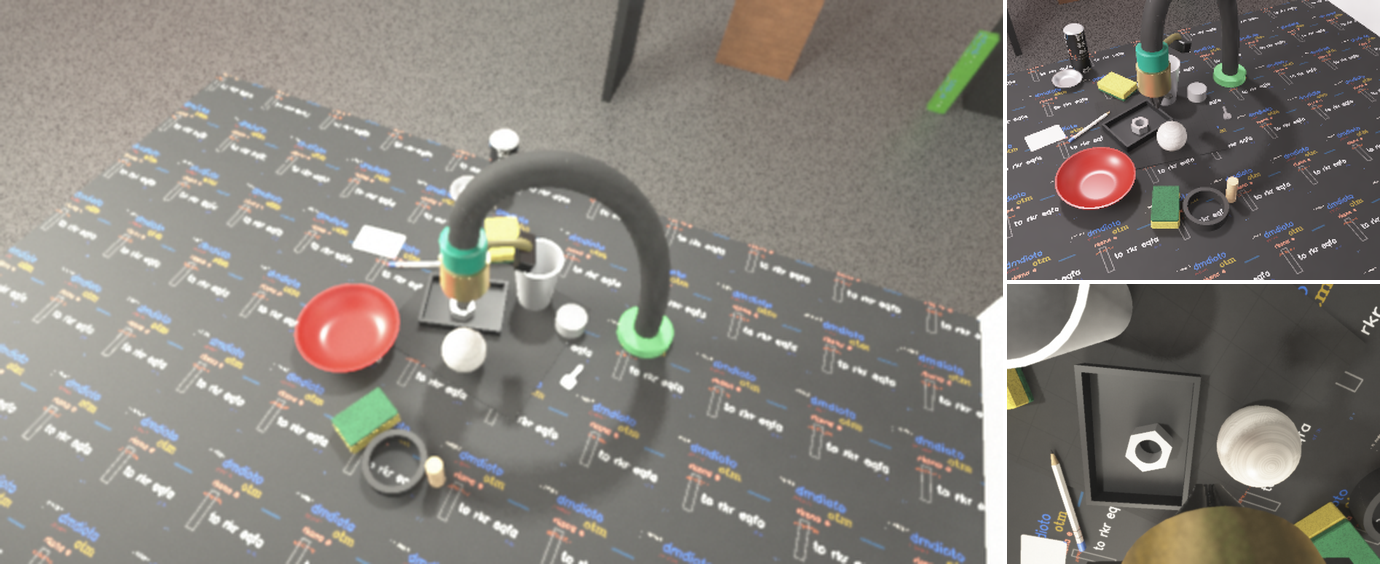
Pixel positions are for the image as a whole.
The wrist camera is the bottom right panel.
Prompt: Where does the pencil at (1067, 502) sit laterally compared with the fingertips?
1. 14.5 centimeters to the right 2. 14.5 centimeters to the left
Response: 2

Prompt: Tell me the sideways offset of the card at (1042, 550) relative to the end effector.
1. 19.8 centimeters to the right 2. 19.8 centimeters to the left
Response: 2

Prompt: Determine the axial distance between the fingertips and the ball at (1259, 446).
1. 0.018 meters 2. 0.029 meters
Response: 2

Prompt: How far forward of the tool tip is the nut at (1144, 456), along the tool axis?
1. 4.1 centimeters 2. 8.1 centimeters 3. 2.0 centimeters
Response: 2

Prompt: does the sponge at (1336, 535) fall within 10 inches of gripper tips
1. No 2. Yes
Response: 2

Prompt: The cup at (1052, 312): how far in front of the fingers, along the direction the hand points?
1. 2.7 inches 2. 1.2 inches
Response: 1

